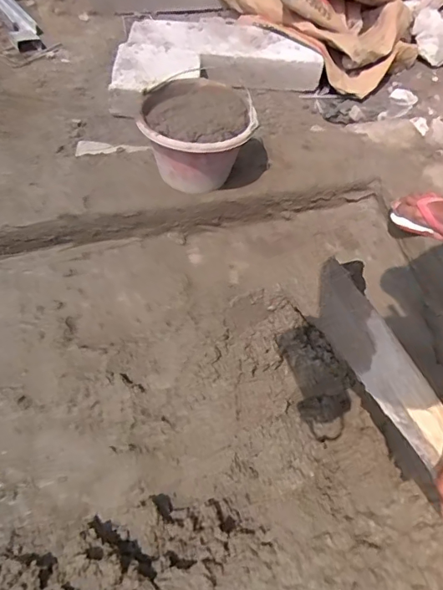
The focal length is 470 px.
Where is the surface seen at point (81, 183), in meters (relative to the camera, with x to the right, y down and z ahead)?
(-0.307, -0.244, 1.019)

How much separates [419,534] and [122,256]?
755 mm

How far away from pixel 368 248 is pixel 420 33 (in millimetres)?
926

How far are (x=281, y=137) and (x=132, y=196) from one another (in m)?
0.426

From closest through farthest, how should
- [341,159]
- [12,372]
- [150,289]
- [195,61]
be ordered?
1. [12,372]
2. [150,289]
3. [341,159]
4. [195,61]

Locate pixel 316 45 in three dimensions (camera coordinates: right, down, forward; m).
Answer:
(0.280, -0.737, 1.374)

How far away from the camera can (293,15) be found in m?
1.390

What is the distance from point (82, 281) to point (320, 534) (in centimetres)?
67.4

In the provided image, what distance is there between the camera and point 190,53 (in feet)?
4.377

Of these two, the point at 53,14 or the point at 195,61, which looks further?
the point at 53,14

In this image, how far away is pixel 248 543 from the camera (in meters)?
0.642

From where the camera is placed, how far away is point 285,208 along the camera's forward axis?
3.614ft

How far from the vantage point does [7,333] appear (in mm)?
922

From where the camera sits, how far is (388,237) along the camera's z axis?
1.089m

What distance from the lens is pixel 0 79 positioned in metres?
1.377

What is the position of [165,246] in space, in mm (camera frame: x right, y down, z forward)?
(-128, -112, 1069)

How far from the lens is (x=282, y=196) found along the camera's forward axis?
1.072m

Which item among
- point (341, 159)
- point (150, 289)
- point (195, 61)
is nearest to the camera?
point (150, 289)

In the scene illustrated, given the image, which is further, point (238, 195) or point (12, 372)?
point (238, 195)

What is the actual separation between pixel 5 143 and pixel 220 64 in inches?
24.87

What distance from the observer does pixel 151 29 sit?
139.0 cm

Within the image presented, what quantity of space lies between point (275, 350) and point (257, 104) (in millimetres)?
1087

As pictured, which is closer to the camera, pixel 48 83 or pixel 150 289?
pixel 150 289
